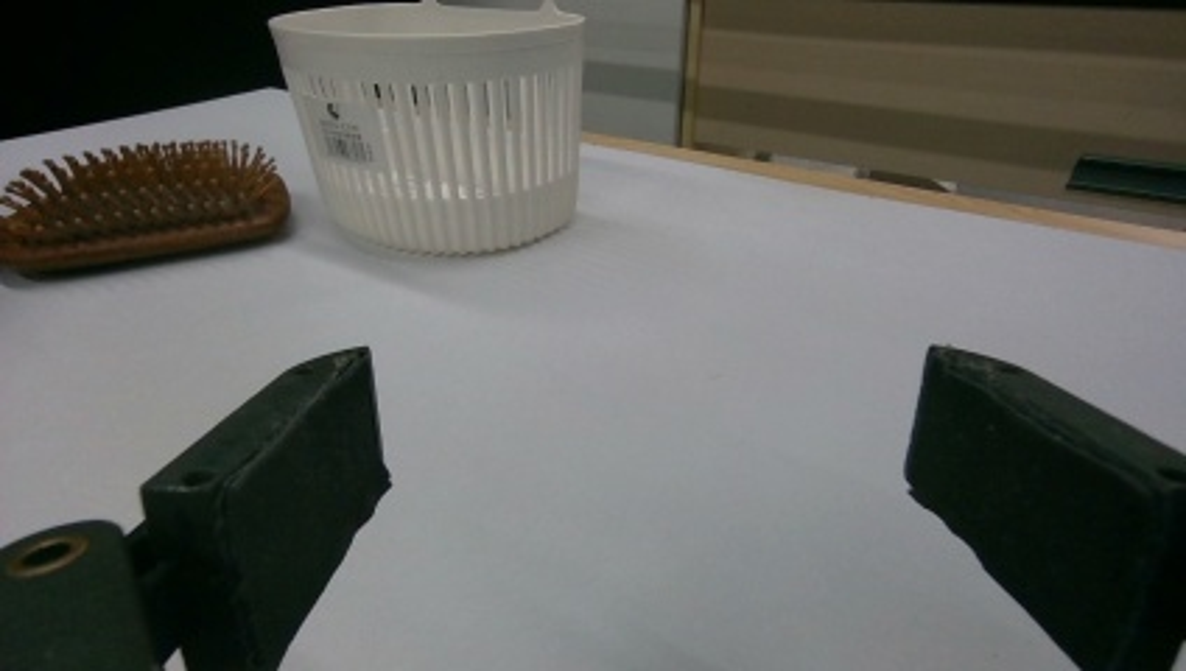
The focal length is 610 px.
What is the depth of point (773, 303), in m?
0.26
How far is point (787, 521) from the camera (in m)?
0.17
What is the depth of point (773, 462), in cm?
18.5
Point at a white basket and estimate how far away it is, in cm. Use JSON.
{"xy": [434, 88], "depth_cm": 25.2}
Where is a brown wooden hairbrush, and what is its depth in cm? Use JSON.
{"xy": [163, 199], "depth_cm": 30.1}
